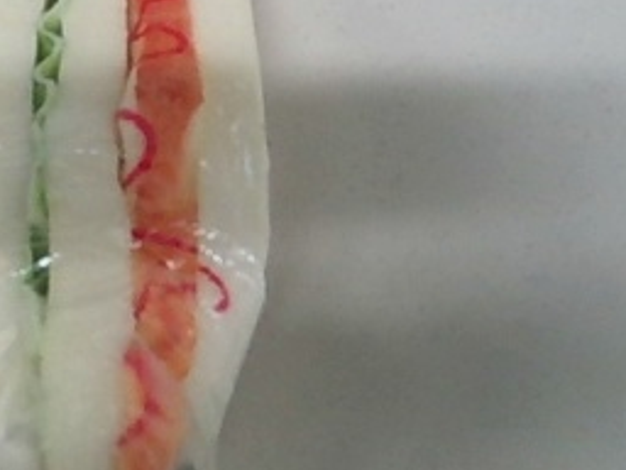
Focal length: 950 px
[INFO] the spot at pixel (45,165) camera distance: 13.3 cm
[INFO] the spot at pixel (260,292) camera distance: 13.6 cm
[INFO] the spot at pixel (111,42) camera distance: 14.6 cm
